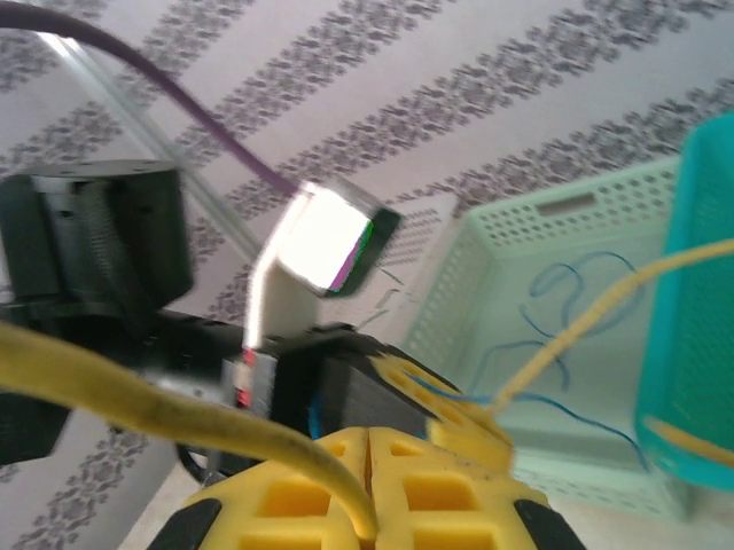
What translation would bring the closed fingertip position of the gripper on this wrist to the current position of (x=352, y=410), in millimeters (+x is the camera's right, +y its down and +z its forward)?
(-6, 12, 70)

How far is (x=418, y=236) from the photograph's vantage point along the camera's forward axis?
68.5 cm

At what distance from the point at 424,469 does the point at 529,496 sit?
0.02 m

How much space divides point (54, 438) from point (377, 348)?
0.14 meters

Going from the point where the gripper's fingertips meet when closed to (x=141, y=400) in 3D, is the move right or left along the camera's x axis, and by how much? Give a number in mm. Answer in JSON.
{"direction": "left", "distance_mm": 20}

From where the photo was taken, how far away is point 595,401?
0.39 m

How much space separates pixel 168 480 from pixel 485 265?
23.30 inches

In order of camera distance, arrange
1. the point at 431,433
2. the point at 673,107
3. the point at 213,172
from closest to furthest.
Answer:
the point at 431,433
the point at 673,107
the point at 213,172

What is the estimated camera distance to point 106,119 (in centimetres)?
79.6

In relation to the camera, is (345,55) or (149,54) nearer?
(345,55)

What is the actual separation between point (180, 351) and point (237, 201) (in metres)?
0.74

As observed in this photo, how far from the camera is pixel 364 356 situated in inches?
7.04

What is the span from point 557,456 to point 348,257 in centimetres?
31.0

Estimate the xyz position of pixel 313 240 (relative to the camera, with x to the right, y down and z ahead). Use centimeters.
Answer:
(-2.0, -1.5, 16.7)

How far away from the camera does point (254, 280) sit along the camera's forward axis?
17.6 centimetres

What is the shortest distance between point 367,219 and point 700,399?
0.866 ft

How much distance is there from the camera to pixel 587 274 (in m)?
0.50

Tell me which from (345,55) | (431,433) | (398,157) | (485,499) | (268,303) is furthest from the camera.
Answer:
(398,157)

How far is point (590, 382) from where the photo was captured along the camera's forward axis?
0.41m

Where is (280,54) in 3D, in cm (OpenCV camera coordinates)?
(-12.1, -31.5, 62.7)

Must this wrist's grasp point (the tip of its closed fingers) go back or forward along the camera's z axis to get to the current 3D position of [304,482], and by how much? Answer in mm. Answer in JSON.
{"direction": "back", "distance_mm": 21}

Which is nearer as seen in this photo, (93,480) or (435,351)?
(435,351)

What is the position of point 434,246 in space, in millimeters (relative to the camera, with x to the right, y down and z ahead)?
(81, -40, 546)

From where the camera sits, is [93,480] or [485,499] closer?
[485,499]

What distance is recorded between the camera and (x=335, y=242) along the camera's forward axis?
0.17 m

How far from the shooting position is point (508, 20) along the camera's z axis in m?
0.48

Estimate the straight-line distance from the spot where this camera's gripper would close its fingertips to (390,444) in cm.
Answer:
1.3
